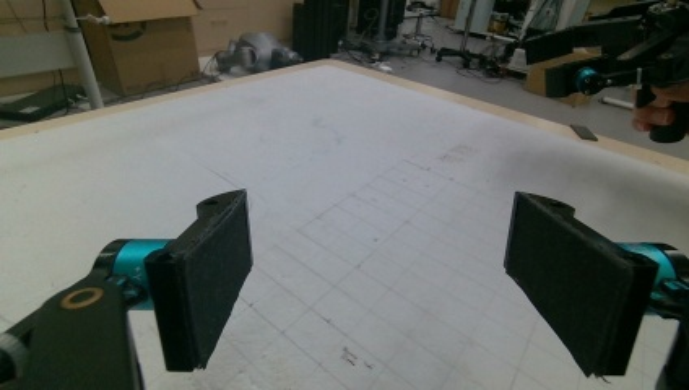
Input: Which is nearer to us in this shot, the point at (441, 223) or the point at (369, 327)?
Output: the point at (369, 327)
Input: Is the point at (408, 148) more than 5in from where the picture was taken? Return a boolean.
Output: true
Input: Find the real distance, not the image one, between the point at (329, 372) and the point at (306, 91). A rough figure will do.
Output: 15in
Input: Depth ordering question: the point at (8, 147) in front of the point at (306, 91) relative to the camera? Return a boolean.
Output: true
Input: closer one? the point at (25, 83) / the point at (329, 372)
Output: the point at (329, 372)
